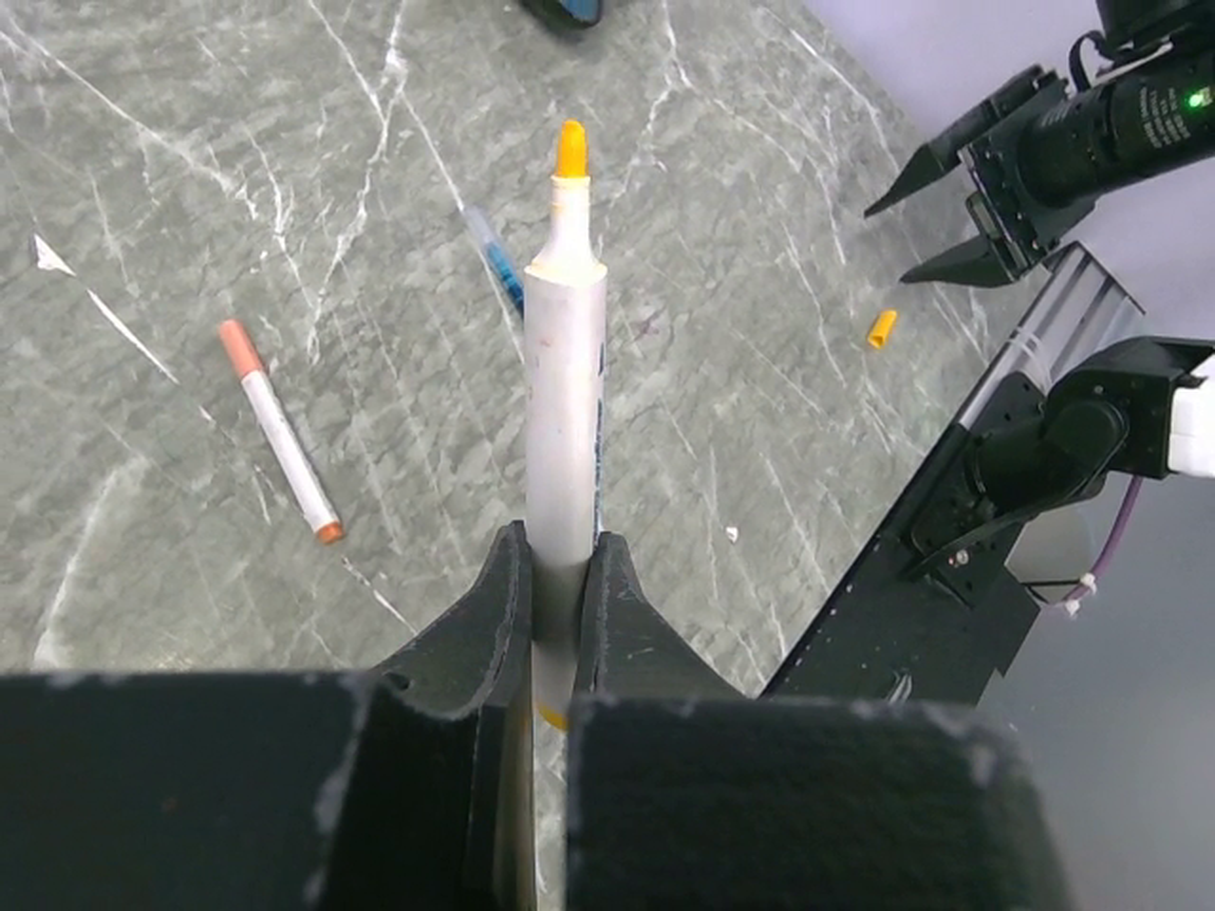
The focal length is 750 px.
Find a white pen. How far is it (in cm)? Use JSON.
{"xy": [314, 503], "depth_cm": 36.0}
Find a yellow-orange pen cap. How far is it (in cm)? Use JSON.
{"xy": [238, 346], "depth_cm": 37.0}
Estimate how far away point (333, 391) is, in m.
0.39
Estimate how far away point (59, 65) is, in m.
0.39
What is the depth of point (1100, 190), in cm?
40.8
